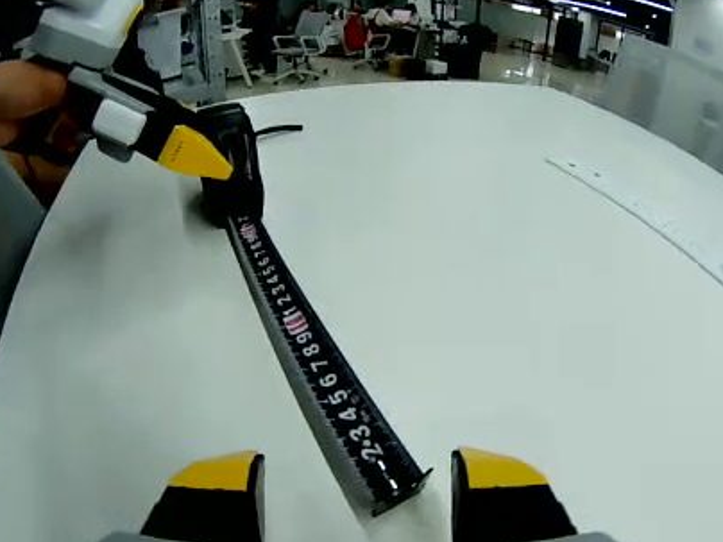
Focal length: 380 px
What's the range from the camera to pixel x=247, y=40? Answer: 3.811 m
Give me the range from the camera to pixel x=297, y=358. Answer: 0.175 m
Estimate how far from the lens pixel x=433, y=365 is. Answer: 0.186 m
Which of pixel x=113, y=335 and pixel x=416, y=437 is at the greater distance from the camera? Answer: Pixel x=113, y=335
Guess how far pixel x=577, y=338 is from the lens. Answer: 0.200 m
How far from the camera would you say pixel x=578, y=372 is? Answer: 0.180 m
